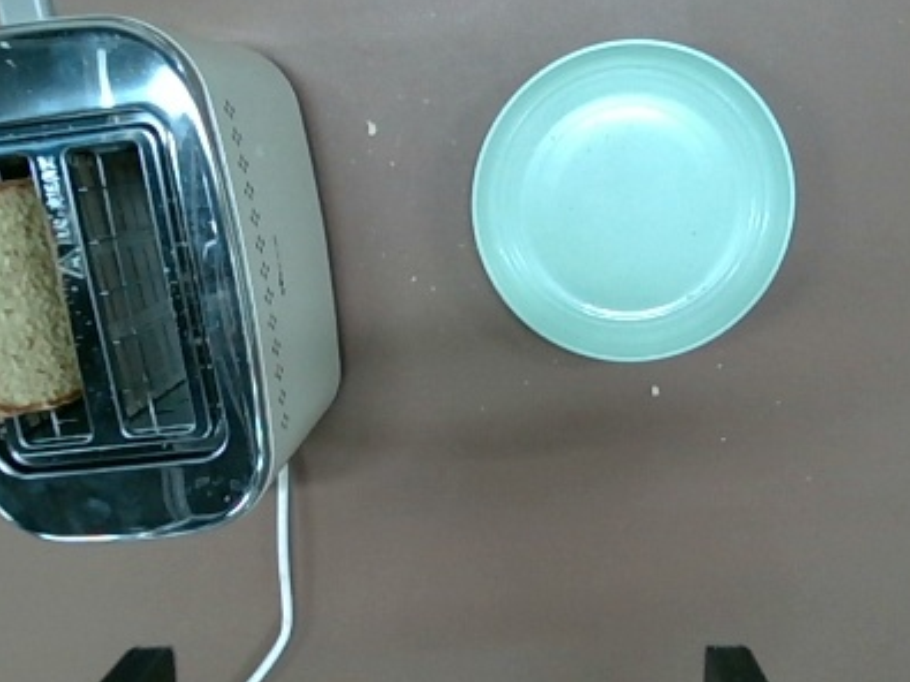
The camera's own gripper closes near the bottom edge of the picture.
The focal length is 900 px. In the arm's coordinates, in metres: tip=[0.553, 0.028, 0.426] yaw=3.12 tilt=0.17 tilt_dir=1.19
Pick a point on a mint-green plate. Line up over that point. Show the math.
Mint-green plate: at (634, 180)
Going straight down, the gripper lands at: (524, 260)
Error right in the image ≈ 0.070 m
Error up in the image ≈ 0.050 m
Image right, in the arm's axes = (cos(yaw), sin(yaw)) = (cos(3.12), sin(3.12)) = (-1.000, 0.022)
Image up, in the arm's axes = (-sin(yaw), cos(yaw)) = (-0.022, -1.000)
Move = error right × image right + error up × image up = 0.070 × (-1.000, 0.022) + 0.050 × (-0.022, -1.000) = (-0.071, -0.048) m
Target = tip + move = (0.553, 0.028) + (-0.071, -0.048) = (0.482, -0.020) m
Distance to move = √((-0.071)² + (-0.048)²) = 0.086 m
Lined up to begin with (within 0.02 m)? 0.086 ≥ 0.02, so no
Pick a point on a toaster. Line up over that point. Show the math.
Toaster: at (162, 146)
Going straight down, the gripper lands at: (524, 260)
Error right in the image ≈ -0.156 m
Error up in the image ≈ 0.084 m
Image right, in the arm's axes = (cos(yaw), sin(yaw)) = (cos(3.12), sin(3.12)) = (-1.000, 0.022)
Image up, in the arm's axes = (-sin(yaw), cos(yaw)) = (-0.022, -1.000)
Move = error right × image right + error up × image up = -0.156 × (-1.000, 0.022) + 0.084 × (-0.022, -1.000) = (0.154, -0.087) m
Target = tip + move = (0.553, 0.028) + (0.154, -0.087) = (0.707, -0.059) m
Distance to move = √(0.154² + (-0.087)²) = 0.177 m
Lined up to begin with (within 0.02 m)? 0.177 ≥ 0.02, so no
